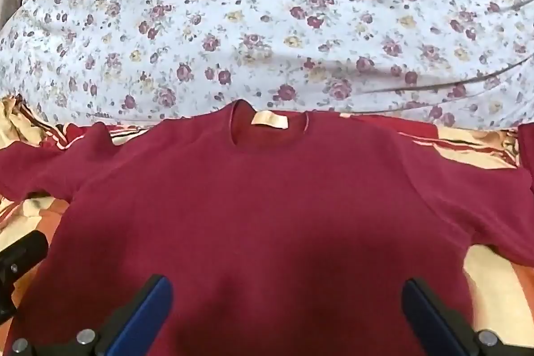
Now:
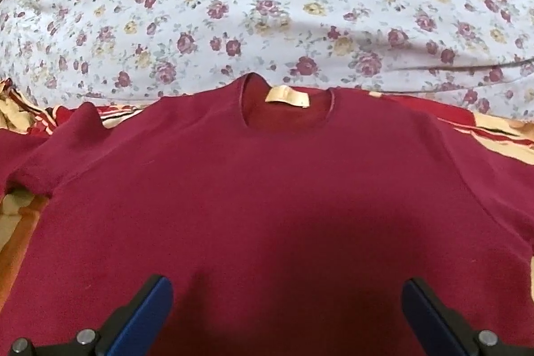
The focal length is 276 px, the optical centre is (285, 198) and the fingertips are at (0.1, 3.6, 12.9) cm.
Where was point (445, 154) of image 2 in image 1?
[399, 164]
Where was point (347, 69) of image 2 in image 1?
[322, 94]
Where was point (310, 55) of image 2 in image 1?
[289, 83]
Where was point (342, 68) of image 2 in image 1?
[317, 94]
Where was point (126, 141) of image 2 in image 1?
[135, 156]
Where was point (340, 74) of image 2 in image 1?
[316, 99]
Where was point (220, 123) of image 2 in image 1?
[213, 143]
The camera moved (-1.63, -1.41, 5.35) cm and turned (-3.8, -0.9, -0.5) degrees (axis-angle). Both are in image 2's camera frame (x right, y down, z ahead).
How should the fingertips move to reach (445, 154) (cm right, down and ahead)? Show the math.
Same point in image 1: (399, 164)
Lens distortion: too large to triangulate
Estimated depth ≈ 20.2 cm
Right of the camera ≈ 13.5 cm
Down from the camera ≈ -3.8 cm
From the fingertips = (right, down, depth) - fingertips = (13.5, -3.8, 20.2) - (0.1, 3.6, 12.9) = (13.4, -7.4, 7.3) cm
If I closed now, would that point be between the fingertips? no
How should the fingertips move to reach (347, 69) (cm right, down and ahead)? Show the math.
Same point in image 1: (322, 94)
Lens distortion: too large to triangulate
Estimated depth ≈ 29.9 cm
Right of the camera ≈ 7.4 cm
Down from the camera ≈ -15.5 cm
From the fingertips = (right, down, depth) - fingertips = (7.4, -15.5, 29.9) - (0.1, 3.6, 12.9) = (7.3, -19.1, 17.0) cm
If I closed now, would that point be between the fingertips? no
